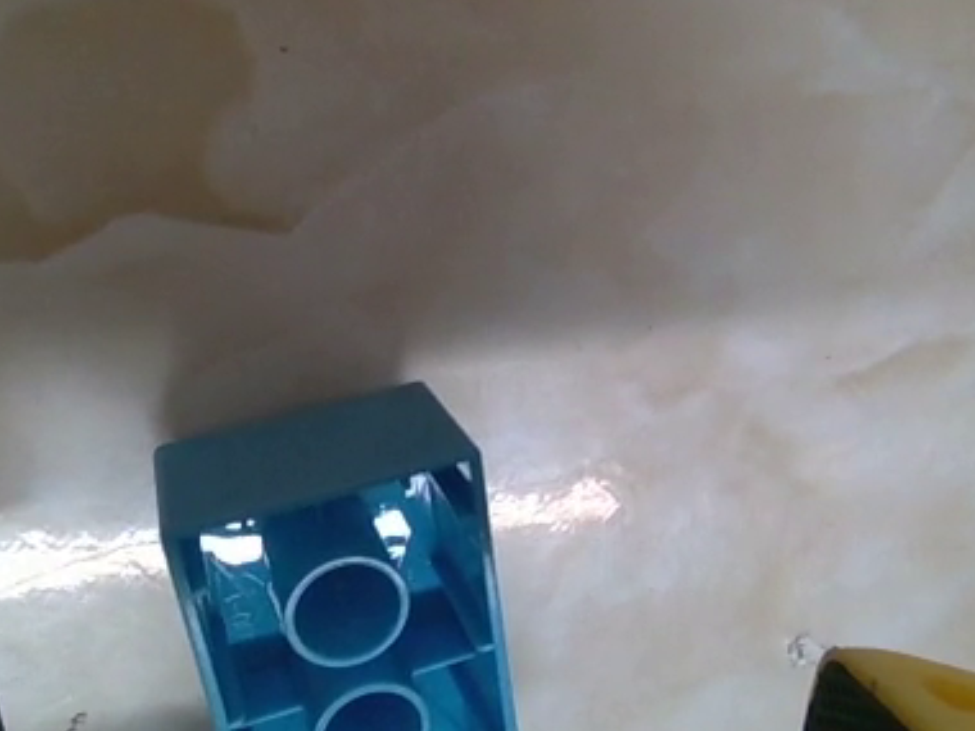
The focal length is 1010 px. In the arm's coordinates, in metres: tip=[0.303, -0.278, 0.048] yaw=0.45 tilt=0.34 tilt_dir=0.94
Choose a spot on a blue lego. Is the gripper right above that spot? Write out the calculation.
Blue lego: pixel (352, 724)
Where the gripper would land: (363, 625)
Error right in the picture ≈ -0.001 m
Error up in the picture ≈ -0.014 m
Picture right, in the arm's axes = (cos(yaw), sin(yaw)) = (cos(0.45), sin(0.45)) = (0.900, 0.435)
Picture up, in the arm's axes = (-sin(yaw), cos(yaw)) = (-0.435, 0.900)
Move = error right × picture right + error up × picture up = -0.001 × (0.900, 0.435) + (-0.014) × (-0.435, 0.900) = (0.005, -0.013) m
Target = tip + move = (0.303, -0.278) + (0.005, -0.013) = (0.308, -0.291) m
Distance to move = √(0.005² + (-0.013)²) = 0.014 m
Lined up (within 0.02 m)? 0.014 < 0.02, so yes
